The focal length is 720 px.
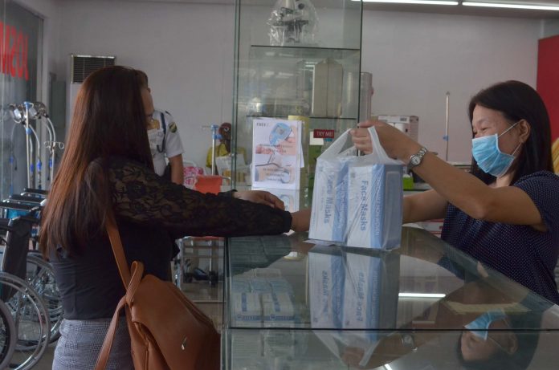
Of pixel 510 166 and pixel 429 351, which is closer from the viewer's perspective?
pixel 429 351

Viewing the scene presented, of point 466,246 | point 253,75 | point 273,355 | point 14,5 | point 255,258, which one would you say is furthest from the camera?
point 14,5

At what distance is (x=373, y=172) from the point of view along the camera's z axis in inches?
61.6

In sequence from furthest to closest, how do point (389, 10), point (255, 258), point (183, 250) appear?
point (389, 10) > point (183, 250) > point (255, 258)

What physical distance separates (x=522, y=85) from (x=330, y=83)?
1.05 m

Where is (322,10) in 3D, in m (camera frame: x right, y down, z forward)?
(0.17, -0.69, 2.86)

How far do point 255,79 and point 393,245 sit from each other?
4.28 feet

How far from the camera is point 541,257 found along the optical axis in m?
1.75

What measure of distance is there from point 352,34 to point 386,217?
4.32 ft

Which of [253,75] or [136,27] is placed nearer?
[253,75]

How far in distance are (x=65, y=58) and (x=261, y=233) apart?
28.1ft

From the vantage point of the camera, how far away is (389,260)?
152cm

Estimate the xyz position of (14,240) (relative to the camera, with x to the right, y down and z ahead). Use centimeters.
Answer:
(-150, 31, 407)

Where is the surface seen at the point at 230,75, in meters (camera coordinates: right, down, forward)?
(-0.67, -1.51, 9.87)

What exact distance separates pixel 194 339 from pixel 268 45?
59.7 inches

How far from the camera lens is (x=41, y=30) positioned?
9289mm

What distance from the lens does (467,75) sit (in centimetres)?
1023

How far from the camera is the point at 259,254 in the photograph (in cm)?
159

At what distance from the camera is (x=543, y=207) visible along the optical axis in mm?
1701

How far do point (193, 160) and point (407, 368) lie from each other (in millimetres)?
8993

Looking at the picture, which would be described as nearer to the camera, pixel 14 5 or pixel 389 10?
pixel 14 5

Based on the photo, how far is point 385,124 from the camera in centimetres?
169

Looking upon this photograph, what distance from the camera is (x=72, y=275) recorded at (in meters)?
1.62
